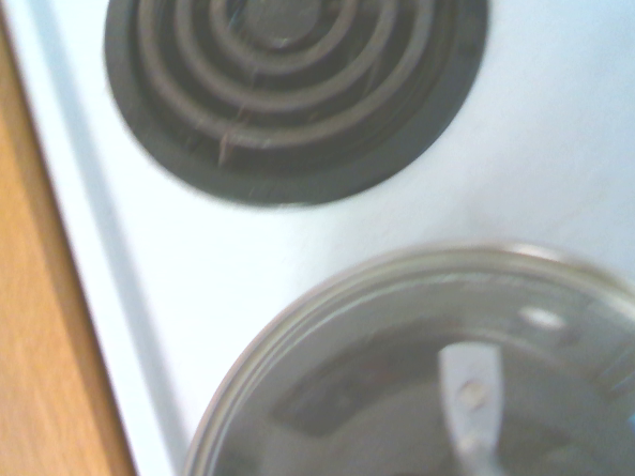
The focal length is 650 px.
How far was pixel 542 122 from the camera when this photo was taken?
294 mm

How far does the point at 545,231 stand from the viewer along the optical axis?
0.284 metres

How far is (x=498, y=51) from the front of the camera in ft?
0.997

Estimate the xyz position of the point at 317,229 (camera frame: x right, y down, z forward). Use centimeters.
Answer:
(0.0, -0.4, 29.9)

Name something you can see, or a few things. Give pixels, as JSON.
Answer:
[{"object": "lid", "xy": [435, 373]}]

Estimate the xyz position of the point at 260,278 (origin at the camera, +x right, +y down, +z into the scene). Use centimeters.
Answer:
(-2.6, 1.9, 29.7)

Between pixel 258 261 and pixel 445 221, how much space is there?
8.7 cm

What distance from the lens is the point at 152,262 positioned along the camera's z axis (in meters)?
0.307

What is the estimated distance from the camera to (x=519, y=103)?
0.975 ft

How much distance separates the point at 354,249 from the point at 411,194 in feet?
0.119

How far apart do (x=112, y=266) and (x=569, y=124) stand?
0.220 metres

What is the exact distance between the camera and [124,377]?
29.9 cm

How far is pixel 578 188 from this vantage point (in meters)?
0.286

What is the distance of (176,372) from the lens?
0.296m

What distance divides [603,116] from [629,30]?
44mm
